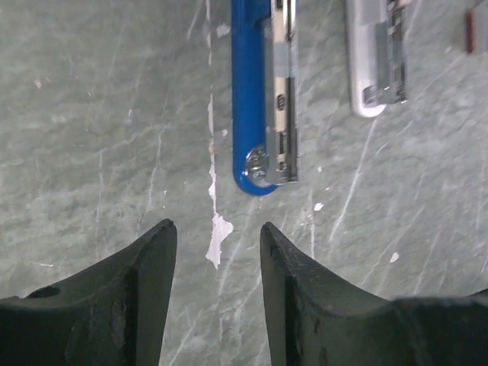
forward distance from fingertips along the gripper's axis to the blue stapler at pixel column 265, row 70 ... 100 millimetres
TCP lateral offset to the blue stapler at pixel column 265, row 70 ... 24 millimetres right
